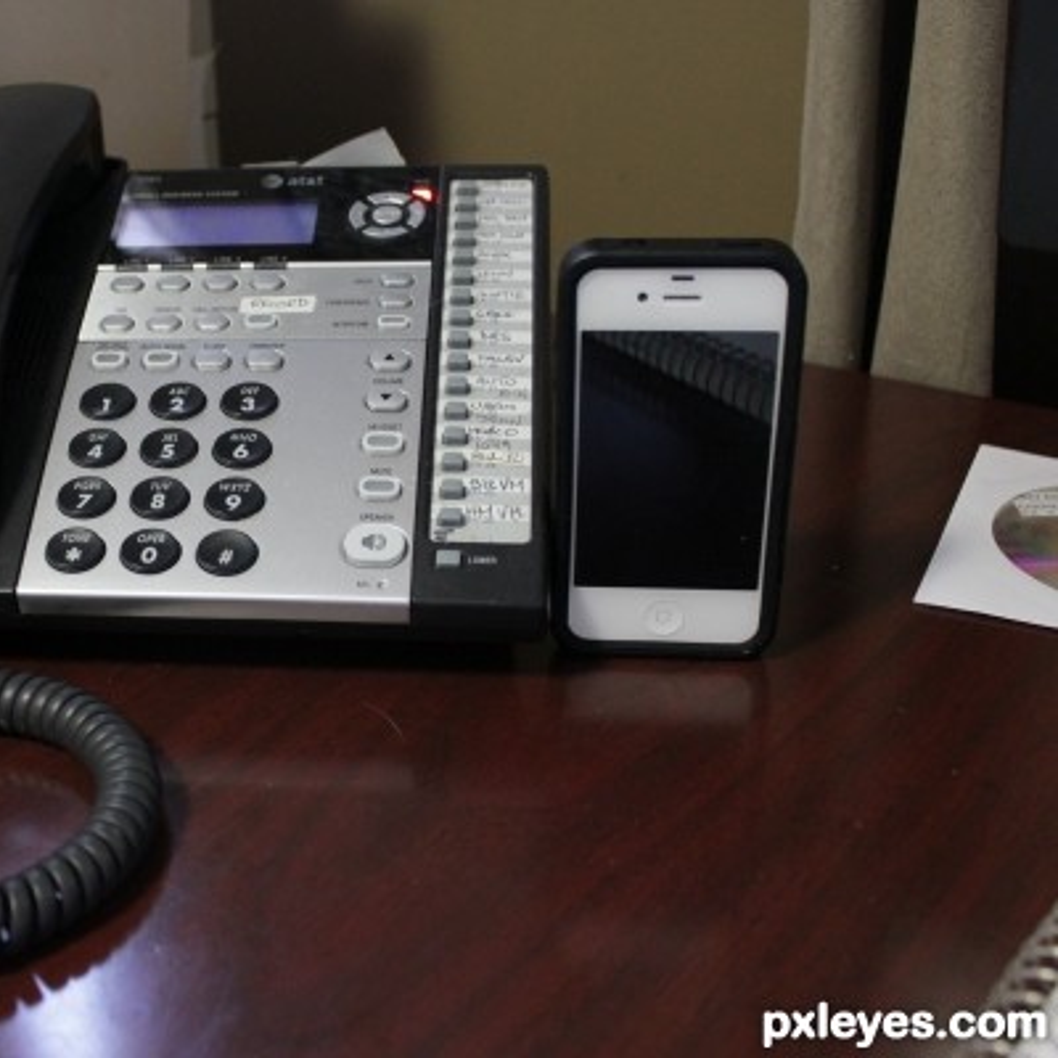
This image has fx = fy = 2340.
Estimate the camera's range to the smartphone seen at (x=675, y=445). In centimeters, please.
The depth is 67.4 cm.

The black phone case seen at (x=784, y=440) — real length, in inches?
Best guess, 4.6 in.

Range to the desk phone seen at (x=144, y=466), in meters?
I'd say 0.713 m.

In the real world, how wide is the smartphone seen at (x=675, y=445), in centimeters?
I'd put it at 6.7 cm.

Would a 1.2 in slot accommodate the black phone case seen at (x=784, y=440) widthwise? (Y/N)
N

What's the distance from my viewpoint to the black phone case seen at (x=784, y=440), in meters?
That's 0.671 m.

